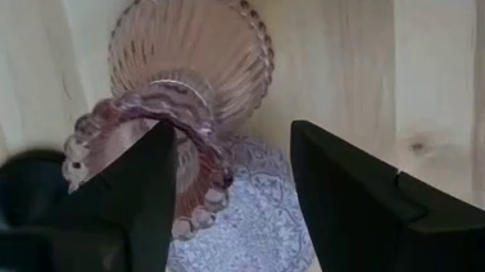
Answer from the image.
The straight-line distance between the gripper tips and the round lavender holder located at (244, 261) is 8 cm.
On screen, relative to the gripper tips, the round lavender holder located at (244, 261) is lower.
